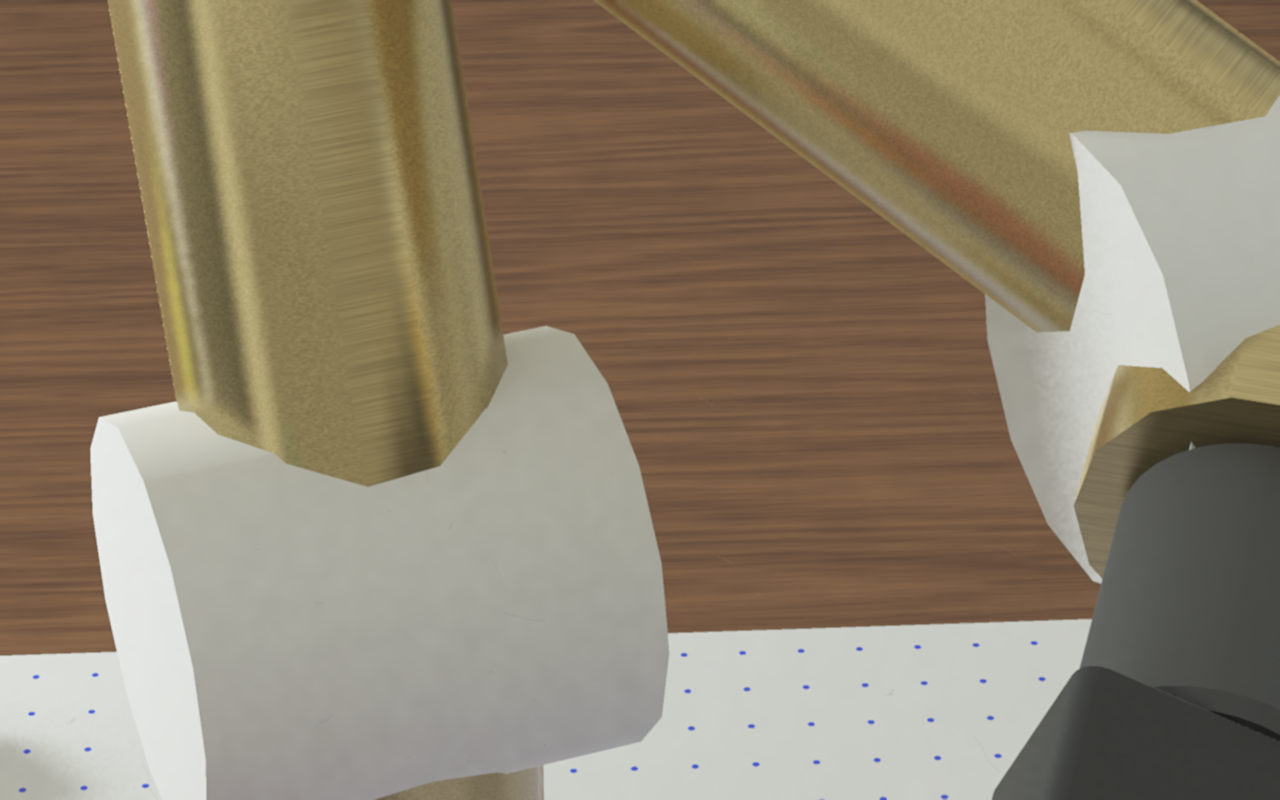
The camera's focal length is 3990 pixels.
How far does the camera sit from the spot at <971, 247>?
87.3 centimetres
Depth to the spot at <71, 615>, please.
245.4 centimetres
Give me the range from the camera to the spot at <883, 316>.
273.2 centimetres
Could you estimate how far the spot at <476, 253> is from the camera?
93.5 centimetres
